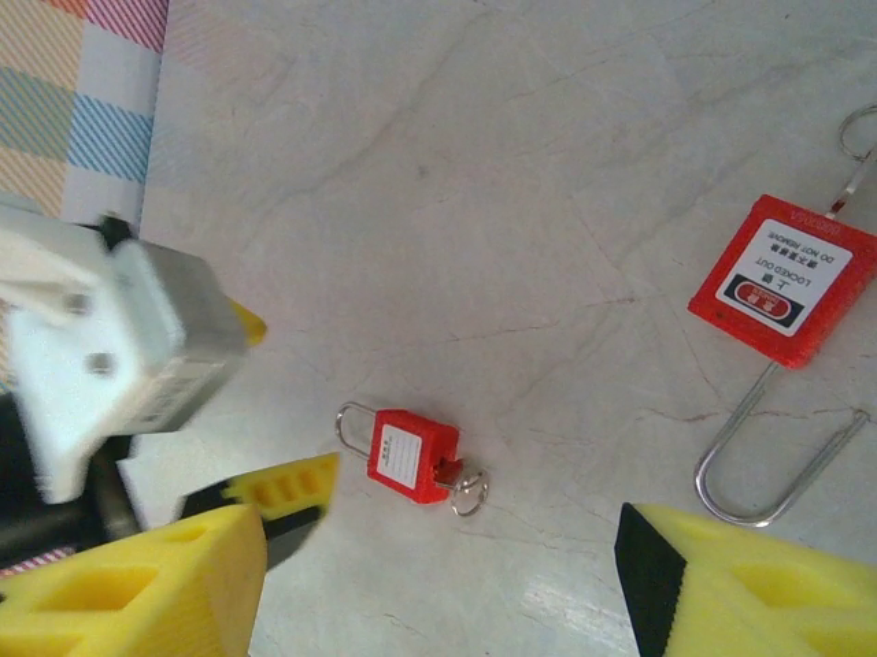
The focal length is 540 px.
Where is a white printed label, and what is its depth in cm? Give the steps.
Position in the image: (787, 267)
Endpoints: (754, 318), (810, 235)
Span in pixels = √((810 − 754)² + (318 − 235)²) = 100 px
Actual span ≈ 3.0 cm
Depth = focal length × actual span / span in pixels = 540 × 3.0 / 100 = 16.2 cm
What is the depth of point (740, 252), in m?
0.178
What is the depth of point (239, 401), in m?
0.444
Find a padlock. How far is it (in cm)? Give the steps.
Position in the image: (413, 459)
Endpoints: (399, 492), (425, 418)
Span in pixels = √((425 − 399)² + (492 − 418)²) = 78 px
Actual span ≈ 4.0 cm
Depth = focal length × actual span / span in pixels = 540 × 4.0 / 78 = 27.7 cm
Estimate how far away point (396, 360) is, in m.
0.319
